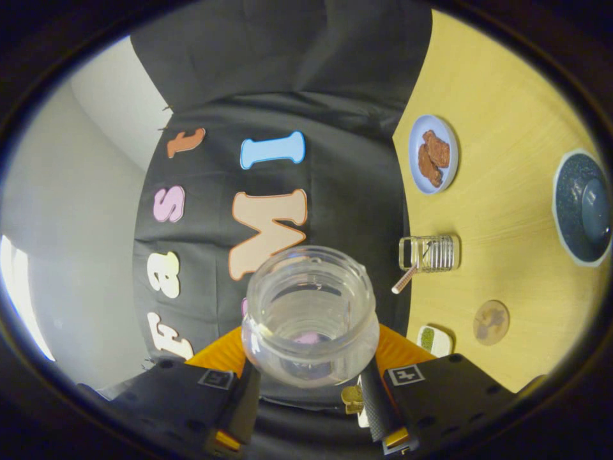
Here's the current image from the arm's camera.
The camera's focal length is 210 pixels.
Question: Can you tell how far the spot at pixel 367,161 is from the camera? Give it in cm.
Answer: Roughly 80 cm from the viewpoint.

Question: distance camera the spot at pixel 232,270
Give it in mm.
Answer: Roughly 805 mm from the viewpoint.

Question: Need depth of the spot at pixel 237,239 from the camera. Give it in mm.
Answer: 833 mm from the camera.

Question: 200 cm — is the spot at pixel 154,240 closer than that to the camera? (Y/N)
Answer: Y

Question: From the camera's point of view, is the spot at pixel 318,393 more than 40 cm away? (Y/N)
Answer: Y

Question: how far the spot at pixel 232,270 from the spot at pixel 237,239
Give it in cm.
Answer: Approximately 15 cm.

